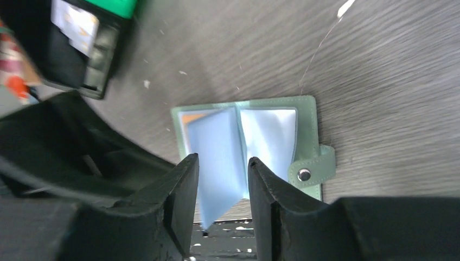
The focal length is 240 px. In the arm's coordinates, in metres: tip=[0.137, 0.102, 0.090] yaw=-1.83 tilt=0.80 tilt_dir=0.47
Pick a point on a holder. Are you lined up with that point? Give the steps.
Holder: at (306, 130)
Going straight down, the gripper lands at: (271, 132)
Offset right in the image ≈ 0.028 m
Offset up in the image ≈ 0.004 m
Image right, in the arm's axes = (cos(yaw), sin(yaw)) = (cos(-1.83), sin(-1.83)) = (-0.256, -0.967)
Image up, in the arm's axes = (-sin(yaw), cos(yaw)) = (0.967, -0.256)
Move = offset right × image right + offset up × image up = 0.028 × (-0.256, -0.967) + 0.004 × (0.967, -0.256) = (-0.003, -0.028) m
Target = tip + move = (0.137, 0.102) + (-0.003, -0.028) = (0.134, 0.074) m
Length of the move = √((-0.003)² + (-0.028)²) = 0.028 m
Lined up (within 0.02 m)? 0.028 ≥ 0.02, so no
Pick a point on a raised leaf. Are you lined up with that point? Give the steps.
Raised leaf: at (217, 152)
Going straight down, the gripper lands at: (271, 132)
Offset right in the image ≈ -0.039 m
Offset up in the image ≈ -0.018 m
Image right, in the arm's axes = (cos(yaw), sin(yaw)) = (cos(-1.83), sin(-1.83)) = (-0.256, -0.967)
Image up, in the arm's axes = (-sin(yaw), cos(yaw)) = (0.967, -0.256)
Move = offset right × image right + offset up × image up = -0.039 × (-0.256, -0.967) + (-0.018) × (0.967, -0.256) = (-0.007, 0.042) m
Target = tip + move = (0.137, 0.102) + (-0.007, 0.042) = (0.130, 0.144) m
Length of the move = √((-0.007)² + 0.042²) = 0.043 m
Lined up (within 0.02 m)? 0.043 ≥ 0.02, so no
